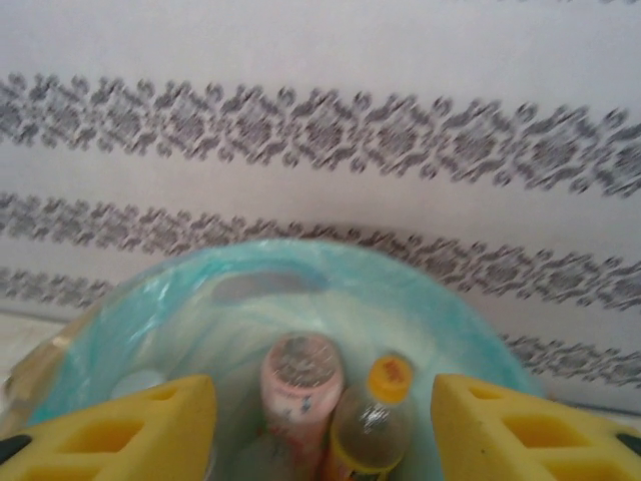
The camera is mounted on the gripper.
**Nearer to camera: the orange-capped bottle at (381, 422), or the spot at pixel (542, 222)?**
orange-capped bottle at (381, 422)

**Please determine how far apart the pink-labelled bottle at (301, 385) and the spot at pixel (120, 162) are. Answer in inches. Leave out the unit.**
10.7

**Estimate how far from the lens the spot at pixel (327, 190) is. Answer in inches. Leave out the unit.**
14.2

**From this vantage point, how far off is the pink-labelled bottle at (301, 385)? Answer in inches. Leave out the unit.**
11.7

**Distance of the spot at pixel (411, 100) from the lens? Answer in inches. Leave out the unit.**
11.6

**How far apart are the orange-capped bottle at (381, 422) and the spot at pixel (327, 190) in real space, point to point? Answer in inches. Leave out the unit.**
7.8

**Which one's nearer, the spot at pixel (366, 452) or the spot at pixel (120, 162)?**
spot at pixel (366, 452)

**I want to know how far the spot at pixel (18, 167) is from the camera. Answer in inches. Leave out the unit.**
16.0

